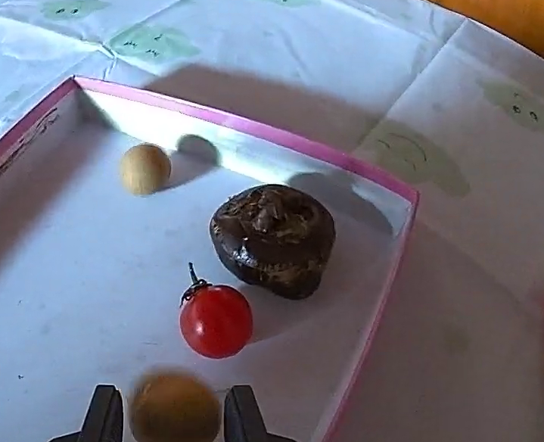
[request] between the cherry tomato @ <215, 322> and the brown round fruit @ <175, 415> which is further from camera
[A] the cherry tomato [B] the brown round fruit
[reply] A
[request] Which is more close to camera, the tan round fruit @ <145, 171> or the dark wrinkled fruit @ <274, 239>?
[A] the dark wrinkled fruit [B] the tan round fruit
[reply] A
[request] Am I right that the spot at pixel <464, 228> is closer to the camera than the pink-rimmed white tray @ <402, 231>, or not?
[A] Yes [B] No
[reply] B
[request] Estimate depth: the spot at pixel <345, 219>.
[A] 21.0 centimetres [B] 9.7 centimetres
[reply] A
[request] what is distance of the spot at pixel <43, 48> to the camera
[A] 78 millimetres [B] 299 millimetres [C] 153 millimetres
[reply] B
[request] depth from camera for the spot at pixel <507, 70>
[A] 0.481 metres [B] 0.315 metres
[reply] B
